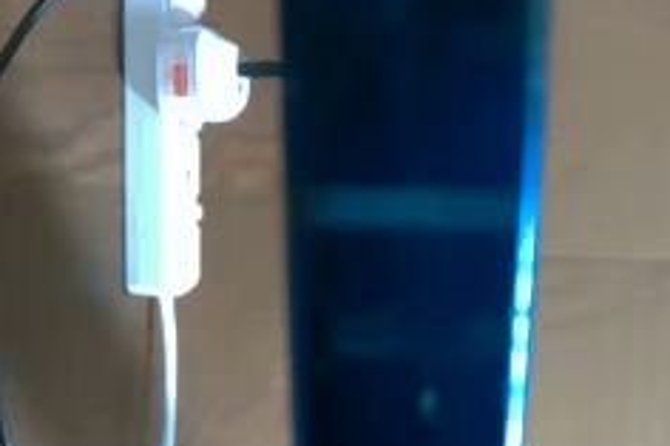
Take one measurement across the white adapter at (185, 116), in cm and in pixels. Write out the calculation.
Real size ≈ 6.1 cm
Endpoints: (126, 116), (237, 116)
Apparent size = 237 - 126 = 111 px
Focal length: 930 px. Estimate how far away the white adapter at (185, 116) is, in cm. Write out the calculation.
Depth = focal length × real size / apparent size = 930 × 6.1 / 111 = 51.1 cm
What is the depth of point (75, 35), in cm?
46.6
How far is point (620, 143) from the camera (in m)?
0.882
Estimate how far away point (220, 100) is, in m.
0.518
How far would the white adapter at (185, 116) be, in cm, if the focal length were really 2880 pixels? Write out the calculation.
Depth = focal length × real size / apparent size = 2880 × 6.1 / 111 = 158.3 cm
